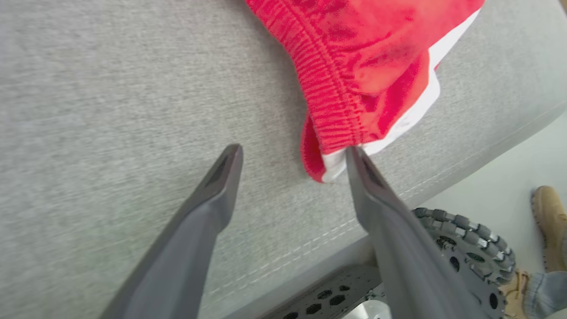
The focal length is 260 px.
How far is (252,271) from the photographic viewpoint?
125mm

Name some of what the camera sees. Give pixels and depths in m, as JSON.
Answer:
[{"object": "ribbed elastic waistband", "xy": [329, 100], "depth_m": 0.117}]

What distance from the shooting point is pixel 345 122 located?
0.115 metres

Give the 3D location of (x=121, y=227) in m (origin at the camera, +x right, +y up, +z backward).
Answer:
(-0.063, -0.026, -0.103)

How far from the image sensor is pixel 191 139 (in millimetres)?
115

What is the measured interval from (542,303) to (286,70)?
0.739 m

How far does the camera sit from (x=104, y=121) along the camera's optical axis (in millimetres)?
102

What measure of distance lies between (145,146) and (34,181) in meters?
0.039

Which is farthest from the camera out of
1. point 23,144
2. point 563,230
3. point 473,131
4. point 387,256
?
point 563,230

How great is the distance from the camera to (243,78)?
0.126m

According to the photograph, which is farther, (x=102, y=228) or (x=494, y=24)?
(x=494, y=24)

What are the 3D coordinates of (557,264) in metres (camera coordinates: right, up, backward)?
(0.781, -0.304, -0.711)

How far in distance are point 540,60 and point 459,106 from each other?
204 millimetres

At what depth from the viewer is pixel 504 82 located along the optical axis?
0.234 m

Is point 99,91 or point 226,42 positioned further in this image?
point 226,42

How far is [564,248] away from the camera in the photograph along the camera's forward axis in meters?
0.701

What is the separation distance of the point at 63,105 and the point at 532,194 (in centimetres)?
116.8

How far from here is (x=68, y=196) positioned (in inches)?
3.79
